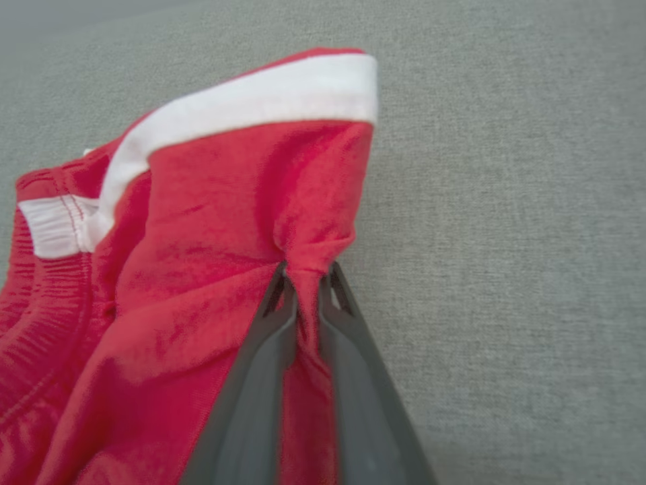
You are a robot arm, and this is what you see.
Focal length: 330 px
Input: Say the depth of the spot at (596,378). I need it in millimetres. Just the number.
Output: 117
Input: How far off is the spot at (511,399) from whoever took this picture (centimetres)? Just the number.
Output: 11.7
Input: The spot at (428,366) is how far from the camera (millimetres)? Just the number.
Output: 123
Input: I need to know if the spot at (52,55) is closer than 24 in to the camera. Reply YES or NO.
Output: YES
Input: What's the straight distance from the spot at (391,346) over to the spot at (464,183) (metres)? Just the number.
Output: 0.078
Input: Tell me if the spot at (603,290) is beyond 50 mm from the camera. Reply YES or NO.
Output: YES
